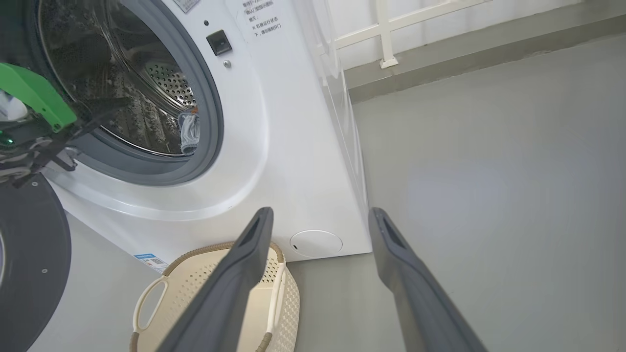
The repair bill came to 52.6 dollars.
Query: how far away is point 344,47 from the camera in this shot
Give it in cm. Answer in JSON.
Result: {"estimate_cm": 100.6}
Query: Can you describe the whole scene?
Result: A white front-loading washing machine stands on a plain grey floor with its round door open and some fabric in the drum. A cream basket with holes sits in front of it, and a green and black gripper reaches in from the left. Two dark gripper fingers come up from the bottom edge, and part of a white railing is visible at the top.
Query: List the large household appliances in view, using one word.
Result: Washer
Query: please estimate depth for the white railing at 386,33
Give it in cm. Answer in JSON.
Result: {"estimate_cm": 95.1}
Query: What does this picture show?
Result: It shows an open front-loading washing machine with a laundry basket in front of it, seen from a gripper's camera.
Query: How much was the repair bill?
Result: 52.6 dollars
